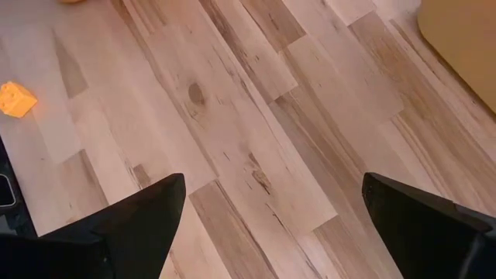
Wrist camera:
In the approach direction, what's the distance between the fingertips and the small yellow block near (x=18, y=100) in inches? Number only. 8.5
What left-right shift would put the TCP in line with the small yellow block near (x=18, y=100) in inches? 12.1 left
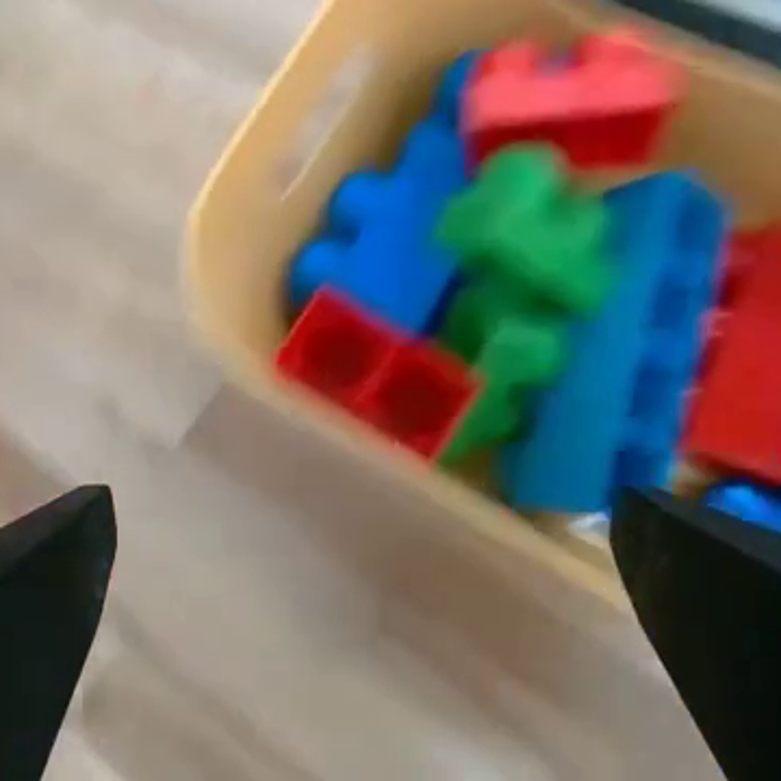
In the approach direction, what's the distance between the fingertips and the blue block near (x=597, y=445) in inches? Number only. 4.7
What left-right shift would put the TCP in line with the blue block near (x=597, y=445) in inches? 3.5 right
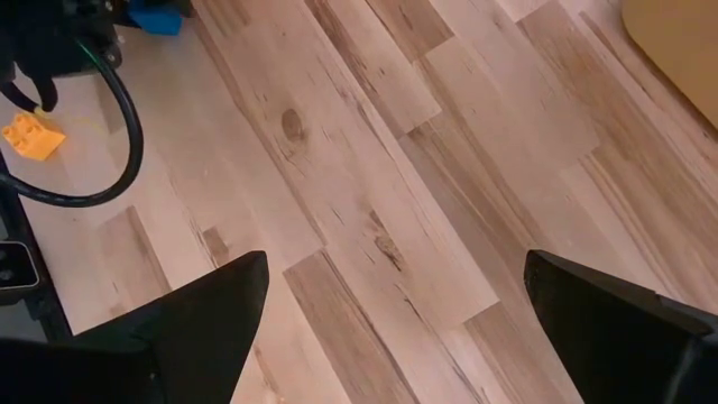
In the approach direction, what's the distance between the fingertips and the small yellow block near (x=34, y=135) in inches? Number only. 8.7
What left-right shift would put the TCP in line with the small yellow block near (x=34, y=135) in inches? 12.0 left
